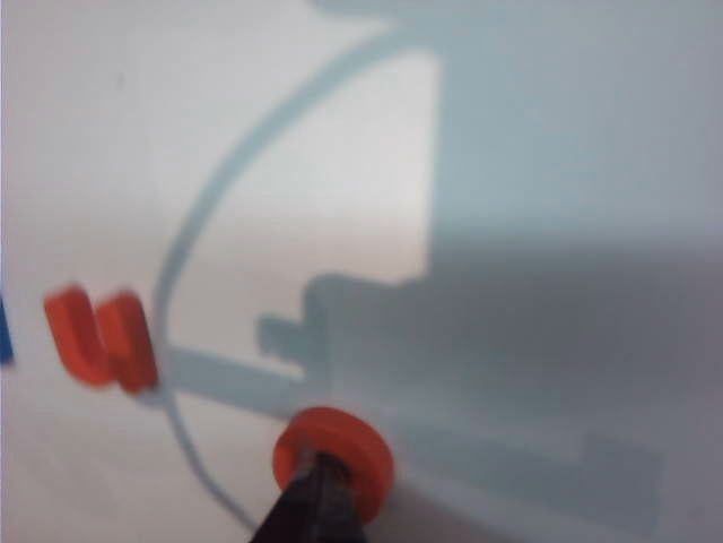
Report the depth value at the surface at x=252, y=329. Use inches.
Approx. 3.8in.
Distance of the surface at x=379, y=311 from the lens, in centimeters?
Approx. 8.5cm.
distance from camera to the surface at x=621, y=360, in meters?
Approx. 0.075m.
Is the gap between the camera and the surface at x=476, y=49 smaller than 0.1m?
Yes.
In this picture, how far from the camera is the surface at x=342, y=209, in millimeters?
Approx. 81mm.
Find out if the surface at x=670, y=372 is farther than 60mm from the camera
Yes.
